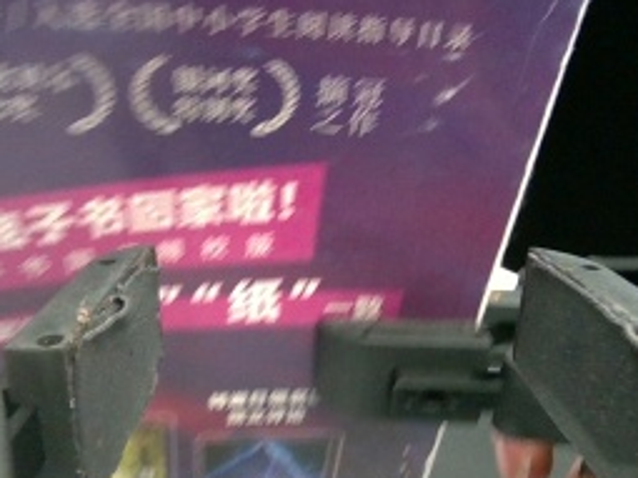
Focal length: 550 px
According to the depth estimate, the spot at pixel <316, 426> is 193 mm from the camera.
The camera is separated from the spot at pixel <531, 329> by 118 mm.
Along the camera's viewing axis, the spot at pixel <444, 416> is 171 mm out.
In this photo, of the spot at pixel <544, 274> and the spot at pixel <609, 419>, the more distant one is the spot at pixel <544, 274>.
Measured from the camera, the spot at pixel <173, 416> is 180 mm away.
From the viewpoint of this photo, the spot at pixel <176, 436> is 183 mm away.
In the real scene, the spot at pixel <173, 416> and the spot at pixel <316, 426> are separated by 50 mm, point to point.
